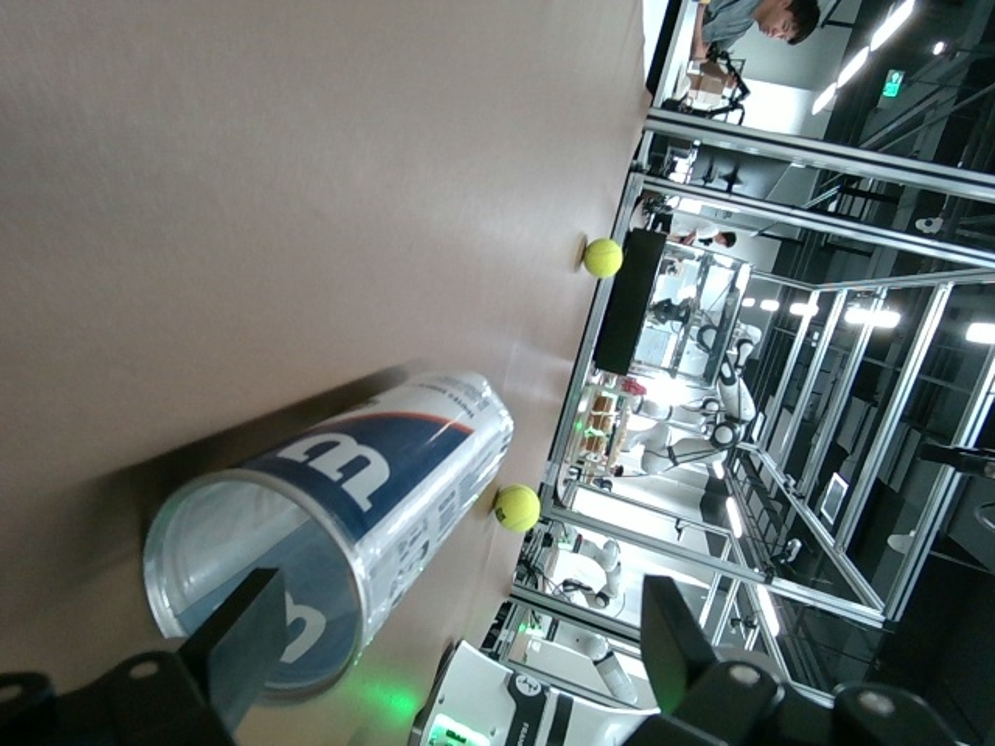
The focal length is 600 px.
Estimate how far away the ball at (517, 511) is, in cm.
84.3
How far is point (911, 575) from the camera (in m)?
2.004
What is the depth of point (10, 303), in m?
0.126
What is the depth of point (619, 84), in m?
0.896
